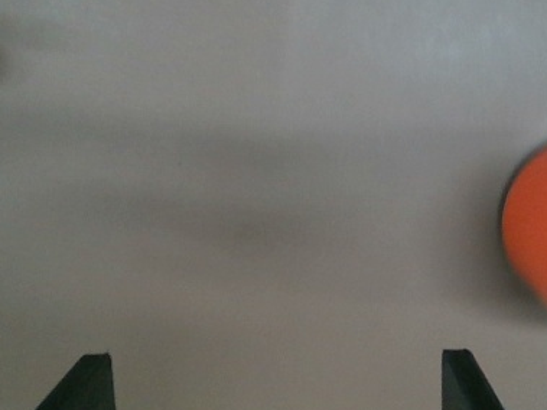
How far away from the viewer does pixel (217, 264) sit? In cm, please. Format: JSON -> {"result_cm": 63.8}
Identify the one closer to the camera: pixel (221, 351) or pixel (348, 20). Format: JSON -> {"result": "pixel (348, 20)"}
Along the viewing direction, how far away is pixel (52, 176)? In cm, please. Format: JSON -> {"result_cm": 64.2}
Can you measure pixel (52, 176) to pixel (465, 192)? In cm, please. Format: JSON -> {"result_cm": 45.4}
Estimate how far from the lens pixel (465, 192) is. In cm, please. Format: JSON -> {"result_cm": 57.7}
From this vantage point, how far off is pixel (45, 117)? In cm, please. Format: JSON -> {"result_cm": 62.7}
